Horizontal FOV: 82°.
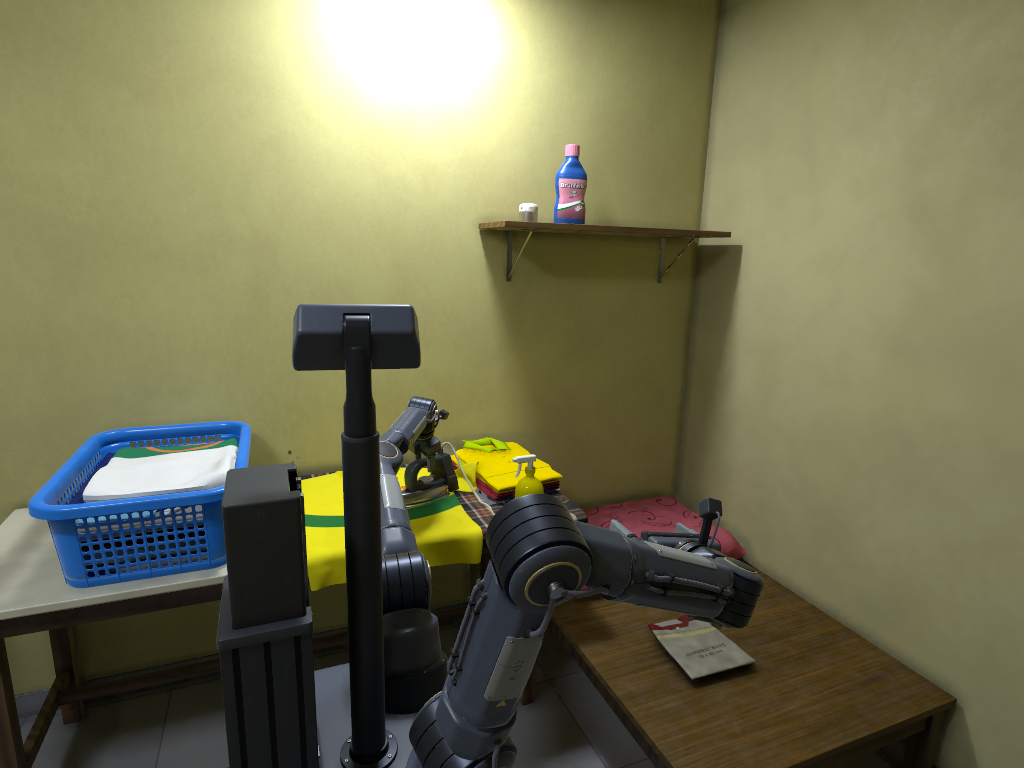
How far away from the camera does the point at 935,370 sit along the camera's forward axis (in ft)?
5.224

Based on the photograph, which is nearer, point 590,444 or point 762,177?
point 762,177

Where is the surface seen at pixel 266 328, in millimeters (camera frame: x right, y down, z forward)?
(-779, -176, 1870)

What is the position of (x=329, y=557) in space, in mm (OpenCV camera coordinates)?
(-455, 433, 1470)

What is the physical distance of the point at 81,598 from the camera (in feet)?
4.239

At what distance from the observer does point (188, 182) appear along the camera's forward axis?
170.8 cm

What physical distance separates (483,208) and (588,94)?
570 mm

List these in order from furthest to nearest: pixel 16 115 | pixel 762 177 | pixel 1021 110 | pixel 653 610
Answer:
pixel 762 177 > pixel 653 610 > pixel 16 115 > pixel 1021 110

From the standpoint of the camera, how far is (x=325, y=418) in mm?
2000

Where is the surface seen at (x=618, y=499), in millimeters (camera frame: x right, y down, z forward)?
(461, 500, 2550)

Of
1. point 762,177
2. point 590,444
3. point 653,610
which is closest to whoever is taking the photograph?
point 653,610

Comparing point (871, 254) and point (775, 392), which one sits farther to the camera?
point (775, 392)

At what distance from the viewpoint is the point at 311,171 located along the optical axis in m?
1.825

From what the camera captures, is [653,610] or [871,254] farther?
[653,610]

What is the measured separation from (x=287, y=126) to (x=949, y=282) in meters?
1.907

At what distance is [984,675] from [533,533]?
1.648 meters

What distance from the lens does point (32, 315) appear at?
1635 millimetres

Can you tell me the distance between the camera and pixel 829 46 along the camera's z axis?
6.001ft

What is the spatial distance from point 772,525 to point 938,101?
1405 millimetres

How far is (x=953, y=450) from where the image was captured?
1562 mm

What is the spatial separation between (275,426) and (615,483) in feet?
4.543

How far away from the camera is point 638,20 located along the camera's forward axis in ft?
6.978

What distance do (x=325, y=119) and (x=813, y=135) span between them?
1547mm
